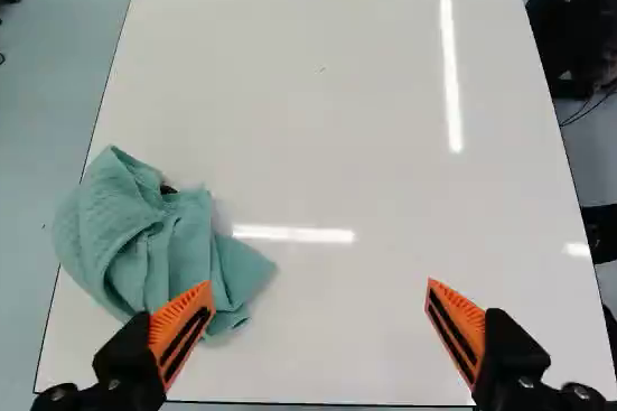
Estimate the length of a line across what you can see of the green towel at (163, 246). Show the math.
Actual span ~ 14.2 cm
Edges: (116, 314), (205, 189)
Apparent span = sqrt((205 - 116)**2 + (314 - 189)**2) = 153 px
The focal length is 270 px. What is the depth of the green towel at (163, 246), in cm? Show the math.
Distance from the camera = focal length * actual span / apparent span = 270 * 14.2 / 153 = 25.1 cm
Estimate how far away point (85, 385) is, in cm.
25.4
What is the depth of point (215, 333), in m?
0.261
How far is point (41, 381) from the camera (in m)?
0.256
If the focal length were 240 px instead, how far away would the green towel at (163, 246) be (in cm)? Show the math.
Distance from the camera = focal length * actual span / apparent span = 240 * 14.2 / 153 = 22.3 cm
